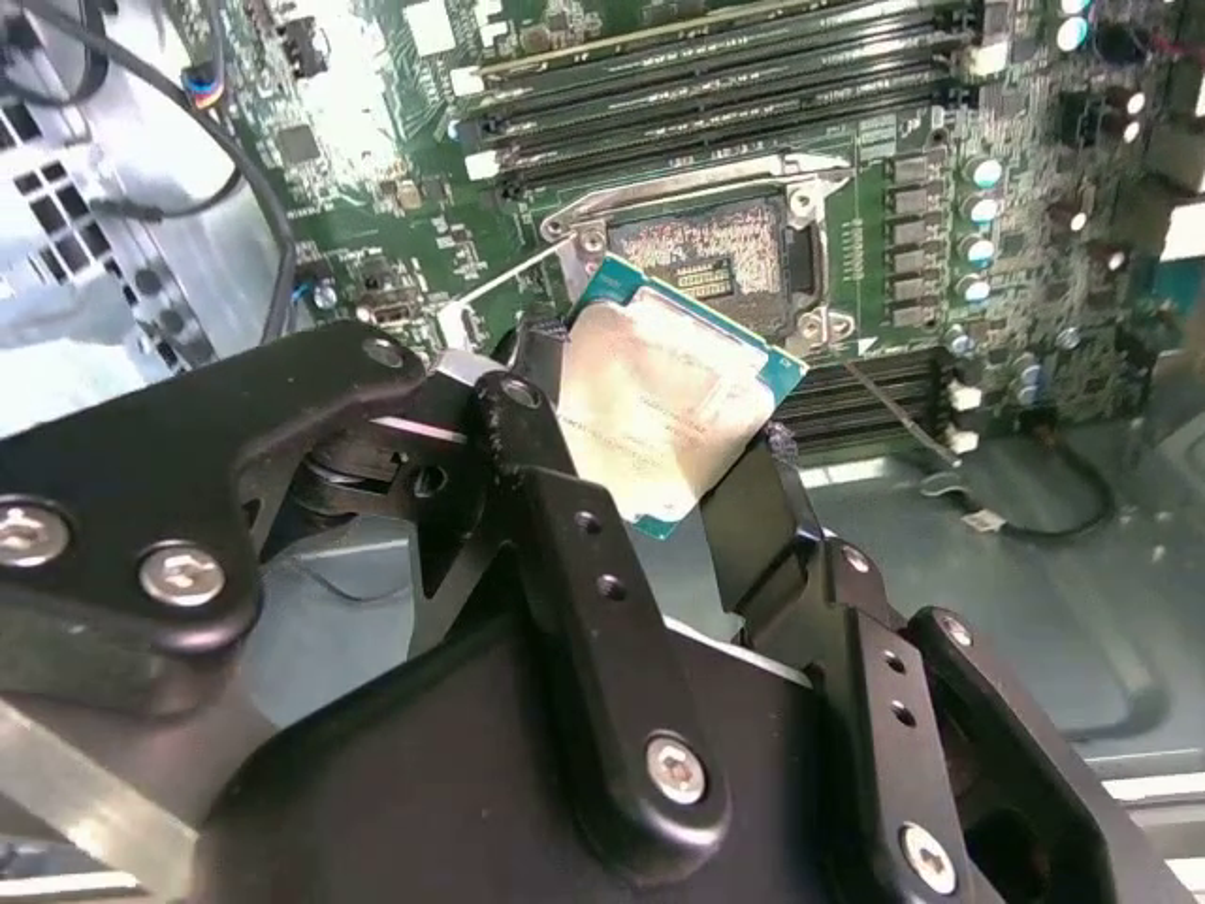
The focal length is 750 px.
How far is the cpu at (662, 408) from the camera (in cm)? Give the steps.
Real span ≈ 4.1 cm
Opposite edges: (563, 348), (737, 454)
Span in the image = √((737 − 563)² + (454 − 348)²) = 204 px
Depth = focal length × real span ÷ span in the image = 750 × 4.1 ÷ 204 = 15.1 cm
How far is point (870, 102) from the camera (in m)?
0.228
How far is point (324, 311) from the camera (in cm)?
27.4
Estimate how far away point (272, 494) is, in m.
0.086
